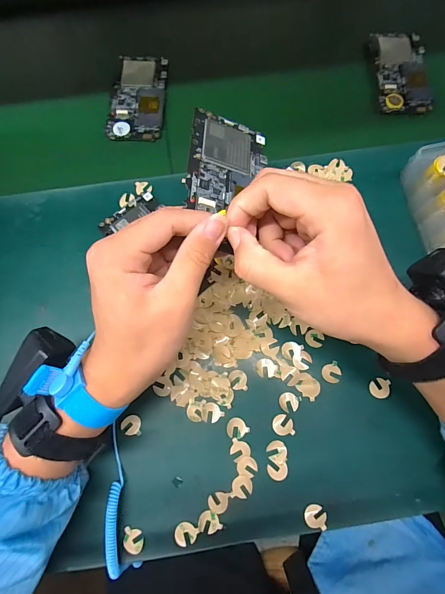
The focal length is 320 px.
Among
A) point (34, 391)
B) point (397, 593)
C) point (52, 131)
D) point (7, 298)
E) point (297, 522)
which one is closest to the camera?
point (34, 391)

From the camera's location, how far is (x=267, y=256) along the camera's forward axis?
0.202m

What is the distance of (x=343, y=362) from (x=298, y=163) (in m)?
0.213

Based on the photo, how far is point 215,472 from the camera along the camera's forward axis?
0.916 feet

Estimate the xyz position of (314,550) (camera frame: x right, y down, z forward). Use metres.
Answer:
(0.124, 0.340, 0.433)

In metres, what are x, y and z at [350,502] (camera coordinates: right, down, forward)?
(0.108, 0.173, 0.273)

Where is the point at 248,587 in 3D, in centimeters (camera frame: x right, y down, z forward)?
(3.5, 39.9, 44.4)

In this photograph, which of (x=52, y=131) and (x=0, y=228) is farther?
(x=52, y=131)

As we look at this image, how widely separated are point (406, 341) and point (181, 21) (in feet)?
2.317

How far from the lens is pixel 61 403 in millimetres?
214

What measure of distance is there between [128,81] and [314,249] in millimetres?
345

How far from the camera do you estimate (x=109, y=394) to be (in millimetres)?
218

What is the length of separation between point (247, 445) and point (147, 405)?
0.318ft

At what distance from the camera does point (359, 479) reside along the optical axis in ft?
0.913

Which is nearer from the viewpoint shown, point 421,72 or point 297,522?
point 297,522

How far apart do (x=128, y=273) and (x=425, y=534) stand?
51.3 cm

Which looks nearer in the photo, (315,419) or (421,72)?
(315,419)

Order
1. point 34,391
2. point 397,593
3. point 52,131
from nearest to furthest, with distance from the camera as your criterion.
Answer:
point 34,391 < point 397,593 < point 52,131

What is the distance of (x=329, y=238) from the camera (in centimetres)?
18.3

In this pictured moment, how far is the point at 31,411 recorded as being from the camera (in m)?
0.215

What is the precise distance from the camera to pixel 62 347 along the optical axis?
0.261 meters

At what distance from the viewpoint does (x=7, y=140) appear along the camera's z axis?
16.98 inches

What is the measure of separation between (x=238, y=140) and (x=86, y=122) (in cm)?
37.7
